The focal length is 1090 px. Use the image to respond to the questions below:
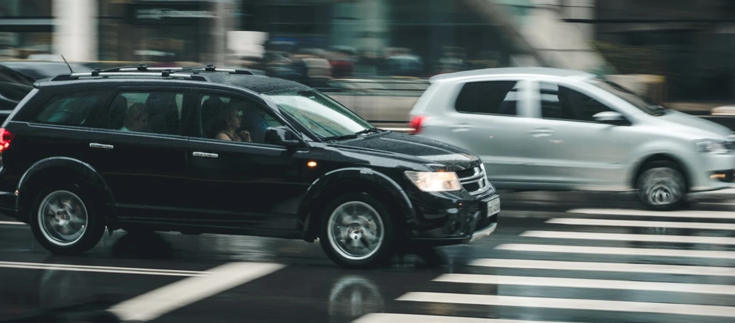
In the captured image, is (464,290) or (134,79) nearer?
(464,290)

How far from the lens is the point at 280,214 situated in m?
8.48

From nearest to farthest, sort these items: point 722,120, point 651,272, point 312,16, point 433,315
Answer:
point 433,315, point 651,272, point 722,120, point 312,16

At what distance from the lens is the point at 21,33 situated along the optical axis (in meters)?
28.7

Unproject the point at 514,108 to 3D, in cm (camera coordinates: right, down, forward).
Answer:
(164, -59, 1217)

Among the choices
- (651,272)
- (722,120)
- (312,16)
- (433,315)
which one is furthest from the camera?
(312,16)

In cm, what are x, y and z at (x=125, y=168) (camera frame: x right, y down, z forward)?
(-197, 5, 889)

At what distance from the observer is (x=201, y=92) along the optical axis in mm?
8828

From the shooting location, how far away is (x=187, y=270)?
8359 millimetres

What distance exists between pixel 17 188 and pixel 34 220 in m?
0.31

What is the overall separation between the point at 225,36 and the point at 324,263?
1748 centimetres

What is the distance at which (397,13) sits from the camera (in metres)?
24.1

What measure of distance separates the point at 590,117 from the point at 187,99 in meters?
4.95

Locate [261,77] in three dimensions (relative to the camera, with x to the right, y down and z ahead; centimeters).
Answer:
(-91, -72, 942)

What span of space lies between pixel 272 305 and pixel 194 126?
225 cm

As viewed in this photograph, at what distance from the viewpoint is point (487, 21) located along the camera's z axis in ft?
77.3

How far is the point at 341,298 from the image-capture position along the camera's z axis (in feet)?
23.8

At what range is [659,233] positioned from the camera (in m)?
10.2

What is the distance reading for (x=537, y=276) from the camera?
8.06m

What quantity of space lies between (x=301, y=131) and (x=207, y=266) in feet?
4.22

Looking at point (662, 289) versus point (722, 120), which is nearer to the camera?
point (662, 289)

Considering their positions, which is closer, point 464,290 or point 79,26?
point 464,290

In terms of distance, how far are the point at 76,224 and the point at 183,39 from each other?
58.0 feet
